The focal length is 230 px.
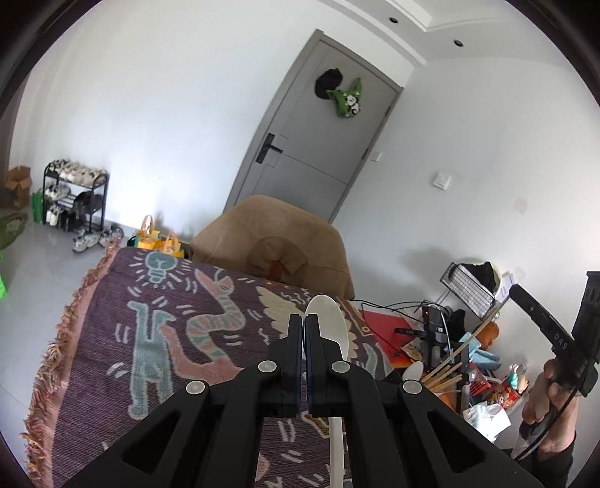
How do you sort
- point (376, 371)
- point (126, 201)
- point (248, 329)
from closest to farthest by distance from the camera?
1. point (248, 329)
2. point (376, 371)
3. point (126, 201)

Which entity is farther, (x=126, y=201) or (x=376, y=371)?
(x=126, y=201)

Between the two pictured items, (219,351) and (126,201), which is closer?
(219,351)

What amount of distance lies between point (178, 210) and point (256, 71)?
117.4 cm

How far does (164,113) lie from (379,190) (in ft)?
5.311

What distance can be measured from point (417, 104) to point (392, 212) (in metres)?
0.909

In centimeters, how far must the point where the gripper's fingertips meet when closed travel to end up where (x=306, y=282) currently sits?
66.4

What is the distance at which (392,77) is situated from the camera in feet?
4.432

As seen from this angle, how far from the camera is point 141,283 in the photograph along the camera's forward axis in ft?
1.255

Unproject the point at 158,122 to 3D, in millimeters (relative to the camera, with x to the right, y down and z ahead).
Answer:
(-994, -958, 1158)

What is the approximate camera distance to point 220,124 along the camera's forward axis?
1.313 meters

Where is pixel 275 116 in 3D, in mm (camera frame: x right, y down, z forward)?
(-185, -1009, 1385)

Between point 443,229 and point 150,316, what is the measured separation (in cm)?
119.9

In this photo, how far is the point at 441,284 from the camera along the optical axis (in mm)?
935

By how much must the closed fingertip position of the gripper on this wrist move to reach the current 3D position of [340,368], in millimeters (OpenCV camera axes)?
(14, 3, -55)

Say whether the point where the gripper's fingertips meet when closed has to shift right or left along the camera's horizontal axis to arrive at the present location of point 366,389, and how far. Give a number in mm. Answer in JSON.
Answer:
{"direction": "right", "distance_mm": 21}

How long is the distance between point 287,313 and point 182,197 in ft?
4.695

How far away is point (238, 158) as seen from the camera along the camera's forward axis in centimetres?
148.9

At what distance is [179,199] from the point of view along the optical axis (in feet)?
4.983

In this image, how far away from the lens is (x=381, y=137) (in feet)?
5.252

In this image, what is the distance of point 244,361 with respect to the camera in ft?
1.213

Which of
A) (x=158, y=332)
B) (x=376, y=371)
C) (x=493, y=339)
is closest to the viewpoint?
(x=158, y=332)

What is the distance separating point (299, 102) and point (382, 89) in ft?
2.355

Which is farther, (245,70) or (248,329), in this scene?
(245,70)

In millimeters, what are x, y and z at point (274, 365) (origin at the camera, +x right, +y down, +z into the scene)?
(-10, 38, 78)

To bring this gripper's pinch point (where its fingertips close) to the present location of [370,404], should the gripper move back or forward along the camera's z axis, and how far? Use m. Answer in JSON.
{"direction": "back", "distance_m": 0.073}

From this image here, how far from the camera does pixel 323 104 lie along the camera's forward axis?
1.407 meters
